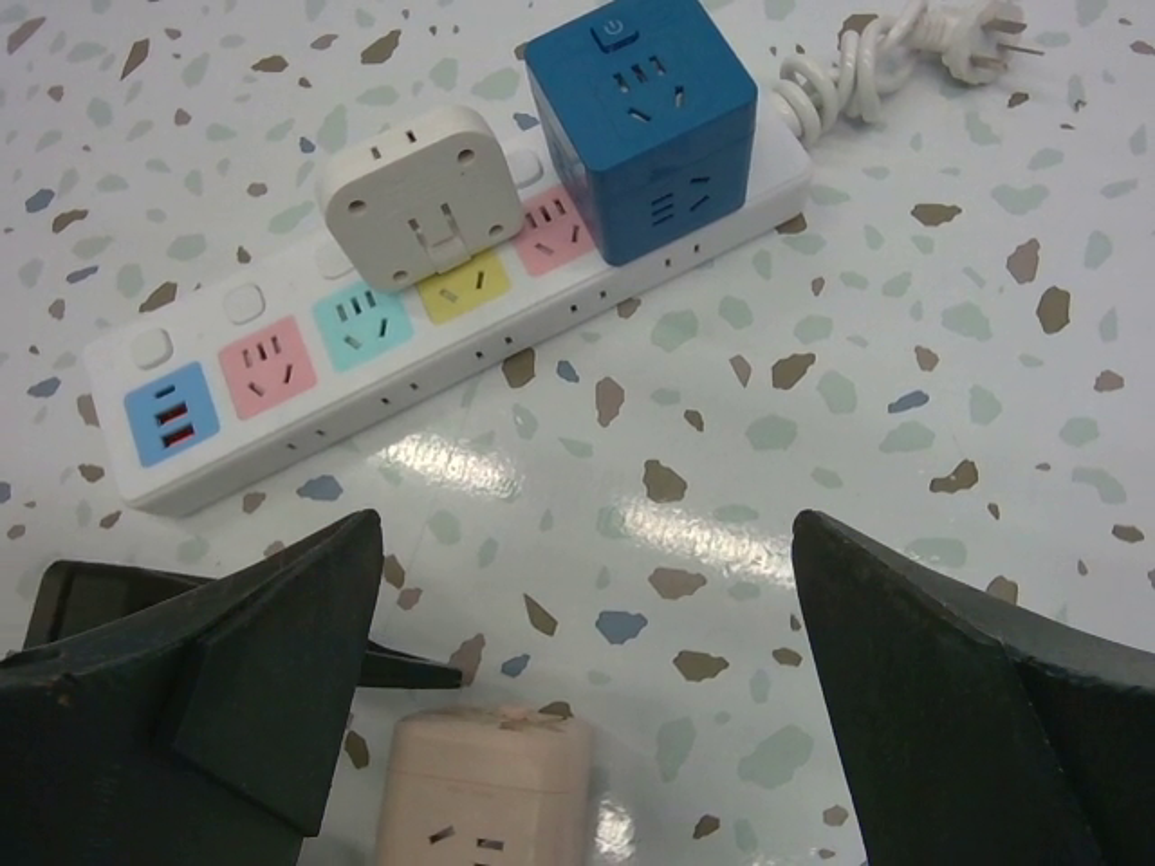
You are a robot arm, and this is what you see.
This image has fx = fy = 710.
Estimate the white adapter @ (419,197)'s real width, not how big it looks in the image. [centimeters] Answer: 6 centimeters, roughly.
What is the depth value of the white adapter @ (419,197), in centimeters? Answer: Depth: 24 centimeters.
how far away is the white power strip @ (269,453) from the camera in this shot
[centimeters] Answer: 28 centimeters.
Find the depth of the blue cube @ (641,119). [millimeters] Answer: I'd estimate 218 millimeters.
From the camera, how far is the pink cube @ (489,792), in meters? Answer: 0.20 meters, roughly.
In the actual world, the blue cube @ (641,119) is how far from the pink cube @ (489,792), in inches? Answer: I get 8 inches.
